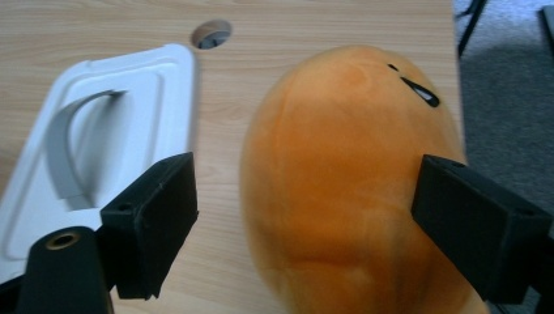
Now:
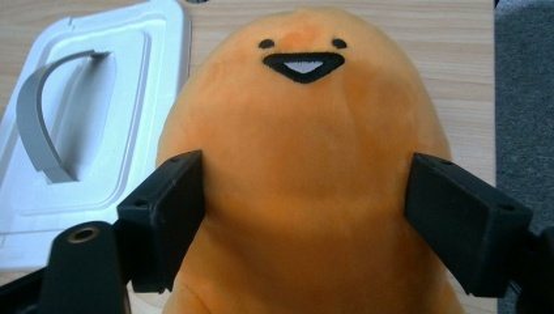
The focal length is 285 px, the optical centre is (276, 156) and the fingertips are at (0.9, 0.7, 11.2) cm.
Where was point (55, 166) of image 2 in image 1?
[77, 194]
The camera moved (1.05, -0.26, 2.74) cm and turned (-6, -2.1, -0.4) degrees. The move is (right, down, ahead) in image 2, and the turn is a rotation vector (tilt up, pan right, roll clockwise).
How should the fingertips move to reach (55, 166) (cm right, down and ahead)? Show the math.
Same point in image 1: (77, 194)
Lens distortion: small
With the camera's turn undone = (77, 194) rotated by (6, 2.1, 0.4) degrees = (94, 162)
Disparity in x = 94 - 55 = 39 px
Pixels from centre = 94 - 276 = -182 px
Depth = (focal length * move right - pixels from centre * move ahead) / disparity = (285 * 1.05 - (-182) * 2.74) / 39 = (299.25 - (-498.68)) / 39 = 797.93 / 39 = 20.5 cm
Right of the camera ≈ -16.1 cm
Down from the camera ≈ 0.7 cm
Offset = (right, down, depth) - fingertips = (-16.1, 0.7, 20.5) - (0.9, 0.7, 11.2) = (-17.0, 0.0, 9.3) cm
Between the fingers? no
